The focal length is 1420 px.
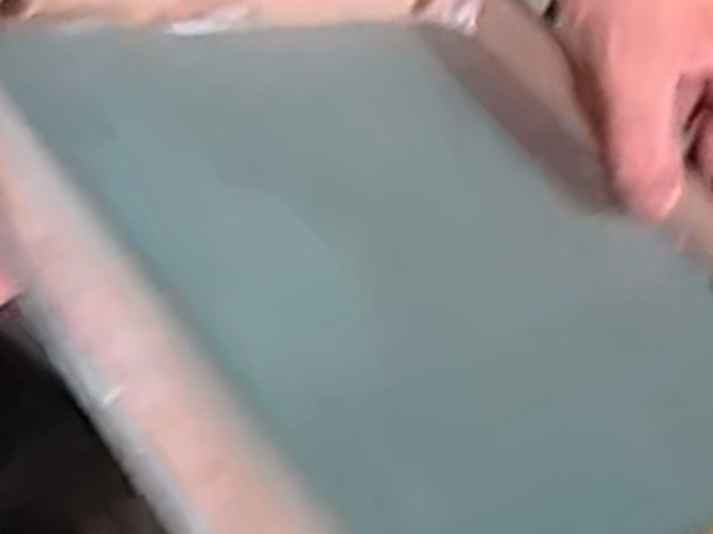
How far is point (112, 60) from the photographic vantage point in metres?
0.325

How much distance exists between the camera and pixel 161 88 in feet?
1.086

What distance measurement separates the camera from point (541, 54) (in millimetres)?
419

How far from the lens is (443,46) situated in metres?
0.411

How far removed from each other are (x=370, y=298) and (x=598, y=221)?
0.092m

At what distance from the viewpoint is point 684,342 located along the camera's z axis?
1.210 feet

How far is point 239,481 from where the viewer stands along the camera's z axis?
23.8 cm

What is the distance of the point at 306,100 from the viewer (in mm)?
364

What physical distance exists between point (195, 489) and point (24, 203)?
0.062m

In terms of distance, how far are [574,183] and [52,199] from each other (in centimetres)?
18.0

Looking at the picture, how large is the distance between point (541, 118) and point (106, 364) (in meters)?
0.195

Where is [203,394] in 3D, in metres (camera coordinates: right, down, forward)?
(-0.026, 0.022, 0.243)

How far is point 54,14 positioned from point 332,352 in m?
0.095

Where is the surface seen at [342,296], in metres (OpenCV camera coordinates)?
(-0.003, 0.007, 0.315)

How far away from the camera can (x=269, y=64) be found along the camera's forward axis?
36.6 cm

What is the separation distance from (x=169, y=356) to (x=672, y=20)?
186mm

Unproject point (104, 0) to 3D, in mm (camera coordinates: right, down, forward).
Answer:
(-56, -59, 319)

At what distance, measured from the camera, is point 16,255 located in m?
0.264
